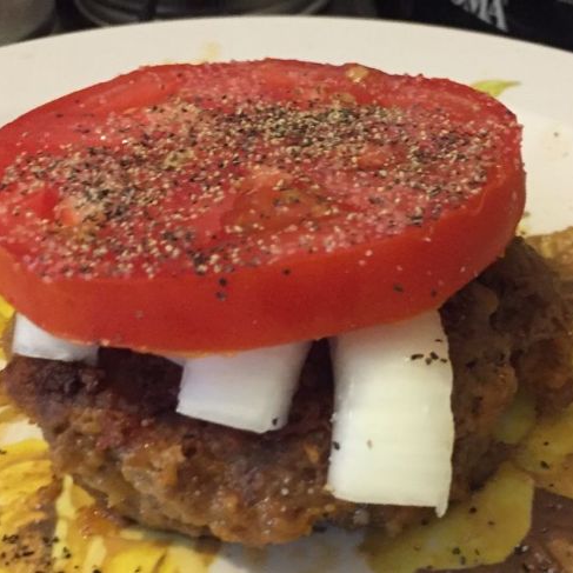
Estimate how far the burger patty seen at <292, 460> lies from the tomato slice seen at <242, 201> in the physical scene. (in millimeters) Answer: Roughly 42 millimetres in a straight line.
